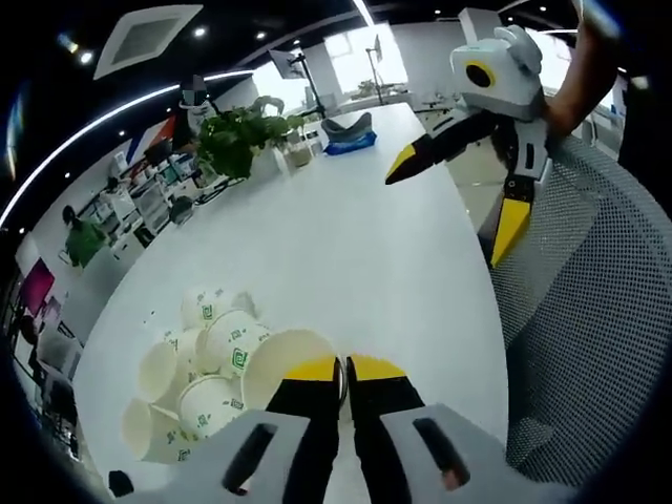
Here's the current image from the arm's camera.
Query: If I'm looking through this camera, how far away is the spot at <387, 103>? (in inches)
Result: About 105.2 inches.
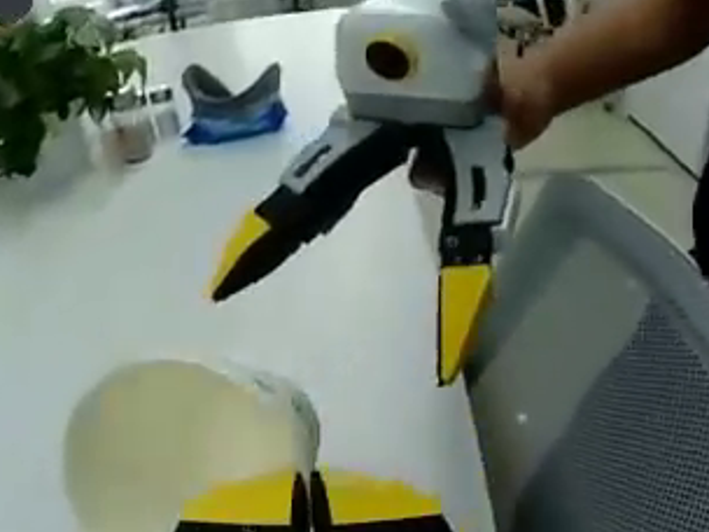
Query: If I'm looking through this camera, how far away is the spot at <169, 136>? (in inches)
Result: About 32.5 inches.
